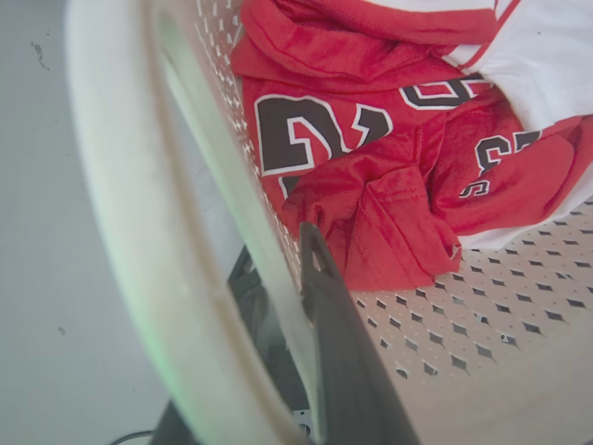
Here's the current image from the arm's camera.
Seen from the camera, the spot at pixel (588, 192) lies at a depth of 20.3 cm.
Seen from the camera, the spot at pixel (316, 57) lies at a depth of 18.0 cm.
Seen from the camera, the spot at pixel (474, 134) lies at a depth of 19.7 cm.
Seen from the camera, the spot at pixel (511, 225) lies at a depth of 21.1 cm.
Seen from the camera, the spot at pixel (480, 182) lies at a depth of 20.2 cm.
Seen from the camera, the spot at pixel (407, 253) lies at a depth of 21.0 cm.
